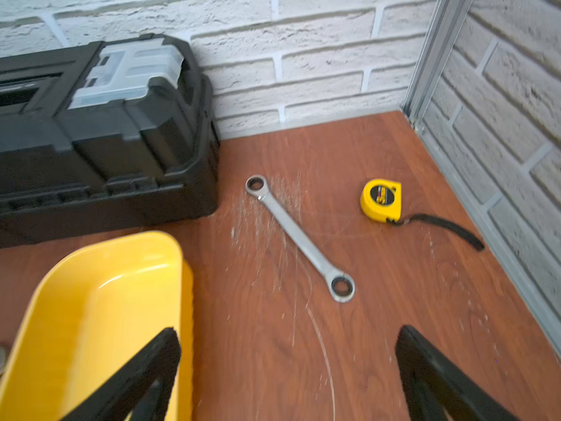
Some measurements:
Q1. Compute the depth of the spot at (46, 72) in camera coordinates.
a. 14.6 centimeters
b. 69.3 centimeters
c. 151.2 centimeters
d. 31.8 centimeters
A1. d.

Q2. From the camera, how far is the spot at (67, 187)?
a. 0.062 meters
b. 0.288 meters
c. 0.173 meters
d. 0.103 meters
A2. b.

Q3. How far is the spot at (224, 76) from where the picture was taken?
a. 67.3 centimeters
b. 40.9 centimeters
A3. b.

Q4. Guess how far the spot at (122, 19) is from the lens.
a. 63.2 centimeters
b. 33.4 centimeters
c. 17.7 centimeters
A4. b.

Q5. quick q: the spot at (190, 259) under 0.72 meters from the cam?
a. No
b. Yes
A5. b.

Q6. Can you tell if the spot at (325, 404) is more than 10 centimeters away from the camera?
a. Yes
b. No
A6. a.

